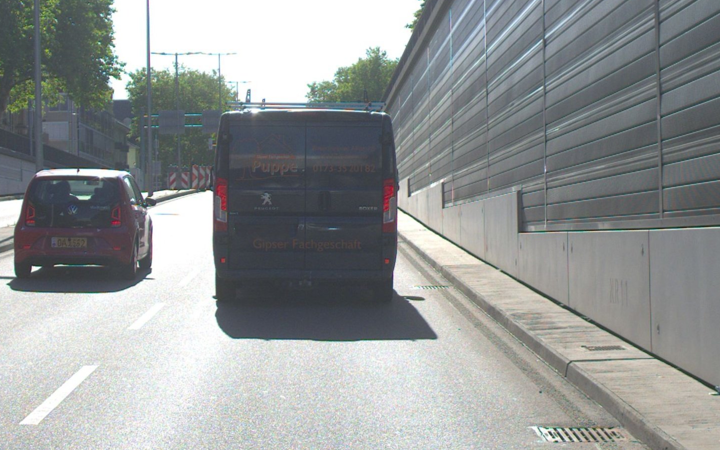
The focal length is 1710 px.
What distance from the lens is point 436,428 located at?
33.8ft

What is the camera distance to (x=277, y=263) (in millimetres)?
18160

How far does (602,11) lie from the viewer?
50.3 ft

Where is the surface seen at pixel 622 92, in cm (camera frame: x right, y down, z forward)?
(220, -111, 1436)

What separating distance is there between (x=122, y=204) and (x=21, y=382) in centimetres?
995

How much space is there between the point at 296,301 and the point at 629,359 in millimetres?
7572

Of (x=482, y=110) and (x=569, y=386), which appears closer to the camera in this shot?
(x=569, y=386)

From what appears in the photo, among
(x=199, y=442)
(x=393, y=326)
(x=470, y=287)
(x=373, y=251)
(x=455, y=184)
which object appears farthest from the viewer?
(x=455, y=184)

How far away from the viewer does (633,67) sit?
13891mm

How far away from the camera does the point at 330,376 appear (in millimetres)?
12766

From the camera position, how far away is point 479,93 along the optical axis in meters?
27.9

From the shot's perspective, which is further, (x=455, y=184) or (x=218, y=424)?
(x=455, y=184)

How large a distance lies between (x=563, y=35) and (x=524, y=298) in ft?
9.41

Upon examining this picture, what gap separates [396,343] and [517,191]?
8.00 meters

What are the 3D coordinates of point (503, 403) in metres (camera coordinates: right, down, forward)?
(0.95, 1.18, 11.35)

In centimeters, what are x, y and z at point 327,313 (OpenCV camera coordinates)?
(-35, 94, 1833)

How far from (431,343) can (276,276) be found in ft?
11.0

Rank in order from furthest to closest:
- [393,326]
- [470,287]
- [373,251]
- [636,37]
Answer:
1. [470,287]
2. [373,251]
3. [393,326]
4. [636,37]

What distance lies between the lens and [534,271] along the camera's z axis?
805 inches

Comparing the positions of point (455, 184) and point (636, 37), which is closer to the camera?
point (636, 37)

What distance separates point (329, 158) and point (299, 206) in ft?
1.97

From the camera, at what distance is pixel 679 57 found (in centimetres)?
1213

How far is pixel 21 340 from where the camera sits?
15021mm
